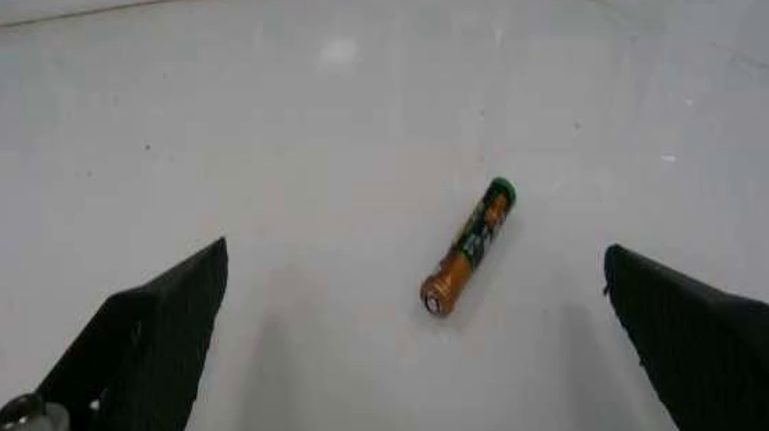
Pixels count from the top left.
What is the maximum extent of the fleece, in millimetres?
not visible
What is the maximum extent of the battery, in millimetres?
42 millimetres
